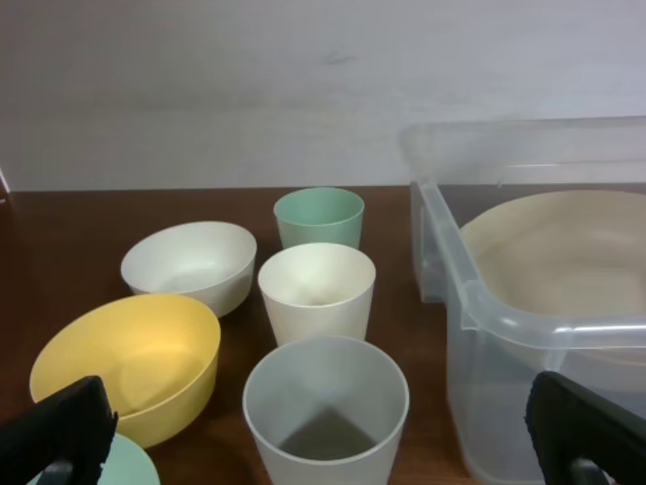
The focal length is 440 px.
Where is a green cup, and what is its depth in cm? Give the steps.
Position in the image: (318, 213)
Opposite edges: (276, 216), (361, 218)
Size in the image = sqrt((361 - 276)^2 + (218 - 216)^2) = 85 px
Real size: about 7.7 cm
Depth = focal length * real size / size in the image = 440 * 7.7 / 85 = 39.9 cm
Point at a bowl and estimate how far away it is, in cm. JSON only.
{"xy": [141, 342], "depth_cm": 34.2}
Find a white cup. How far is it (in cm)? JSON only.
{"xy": [315, 278], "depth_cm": 33.1}
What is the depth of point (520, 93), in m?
0.56
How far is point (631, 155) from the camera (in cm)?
38.9
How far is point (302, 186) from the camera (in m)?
0.64
